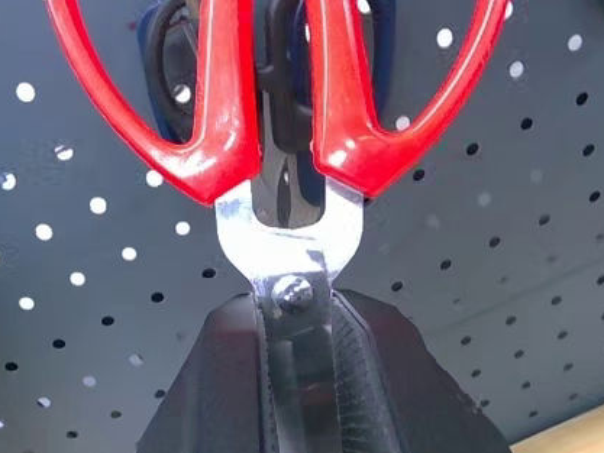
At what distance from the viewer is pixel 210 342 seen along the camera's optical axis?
77 millimetres

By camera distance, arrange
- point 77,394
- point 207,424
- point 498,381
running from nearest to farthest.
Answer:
point 207,424 → point 77,394 → point 498,381

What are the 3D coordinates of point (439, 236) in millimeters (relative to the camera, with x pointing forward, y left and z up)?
(253, -59, -5)

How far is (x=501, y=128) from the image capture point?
23.5cm

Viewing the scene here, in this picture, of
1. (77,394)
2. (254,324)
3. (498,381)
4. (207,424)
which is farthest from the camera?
(498,381)

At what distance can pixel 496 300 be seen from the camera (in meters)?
0.278

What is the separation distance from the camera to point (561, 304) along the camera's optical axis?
11.41 inches

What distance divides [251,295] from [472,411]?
40mm

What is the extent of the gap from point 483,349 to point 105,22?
0.752 feet

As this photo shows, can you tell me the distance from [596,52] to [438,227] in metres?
0.088

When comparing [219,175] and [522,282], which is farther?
[522,282]

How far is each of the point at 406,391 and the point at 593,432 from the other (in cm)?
30.8

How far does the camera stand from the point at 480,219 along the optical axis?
25.4 centimetres

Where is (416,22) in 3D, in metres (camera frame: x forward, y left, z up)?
(0.207, -0.039, 0.071)

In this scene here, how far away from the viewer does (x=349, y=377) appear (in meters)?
0.084

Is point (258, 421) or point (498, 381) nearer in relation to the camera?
point (258, 421)

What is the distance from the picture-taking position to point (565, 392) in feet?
1.055

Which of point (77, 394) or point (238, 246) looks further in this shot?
point (77, 394)

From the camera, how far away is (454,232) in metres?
0.253

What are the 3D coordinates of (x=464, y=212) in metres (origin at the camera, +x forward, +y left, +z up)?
(0.250, -0.068, 0.006)

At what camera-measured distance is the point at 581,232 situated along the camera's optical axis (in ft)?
0.886

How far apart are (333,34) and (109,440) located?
239mm

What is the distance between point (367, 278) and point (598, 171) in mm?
108
